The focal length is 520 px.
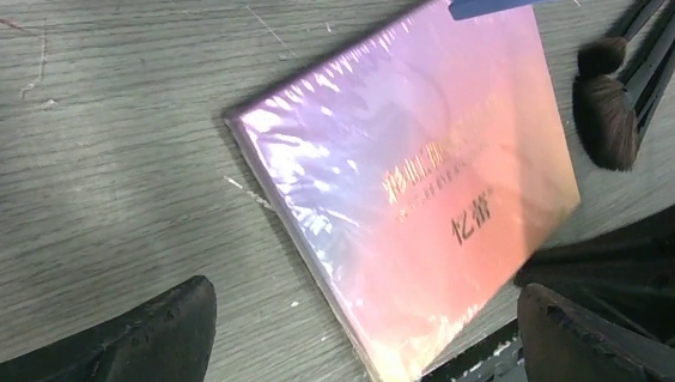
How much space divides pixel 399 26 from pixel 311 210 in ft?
0.279

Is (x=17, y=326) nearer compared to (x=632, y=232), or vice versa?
(x=17, y=326)

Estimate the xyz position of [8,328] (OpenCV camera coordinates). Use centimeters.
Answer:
(-9.9, 4.2, 15.9)

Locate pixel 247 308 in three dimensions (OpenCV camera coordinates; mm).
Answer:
(-35, 46, 203)

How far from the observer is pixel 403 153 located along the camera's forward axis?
8.83 inches

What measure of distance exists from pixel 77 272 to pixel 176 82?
7.0cm

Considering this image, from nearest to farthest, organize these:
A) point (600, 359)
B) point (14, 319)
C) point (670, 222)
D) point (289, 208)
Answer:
point (600, 359) < point (14, 319) < point (289, 208) < point (670, 222)

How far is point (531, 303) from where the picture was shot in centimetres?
13.1

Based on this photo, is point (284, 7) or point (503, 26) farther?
point (503, 26)

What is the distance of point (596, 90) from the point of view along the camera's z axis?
31.0 centimetres

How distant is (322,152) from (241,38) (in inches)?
1.97

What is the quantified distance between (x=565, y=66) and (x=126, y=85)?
24.7 centimetres

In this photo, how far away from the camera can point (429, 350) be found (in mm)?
245

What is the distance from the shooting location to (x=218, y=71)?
0.190 m

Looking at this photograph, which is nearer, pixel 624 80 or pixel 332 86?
pixel 332 86

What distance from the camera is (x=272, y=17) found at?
0.655ft

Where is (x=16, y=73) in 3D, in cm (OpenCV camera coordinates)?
(-9.2, -3.3, 15.7)

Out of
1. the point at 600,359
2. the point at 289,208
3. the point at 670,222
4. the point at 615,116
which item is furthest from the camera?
the point at 615,116

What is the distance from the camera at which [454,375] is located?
0.275 meters

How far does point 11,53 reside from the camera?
156 mm

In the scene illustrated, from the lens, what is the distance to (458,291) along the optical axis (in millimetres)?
253

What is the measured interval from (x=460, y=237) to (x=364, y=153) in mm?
72
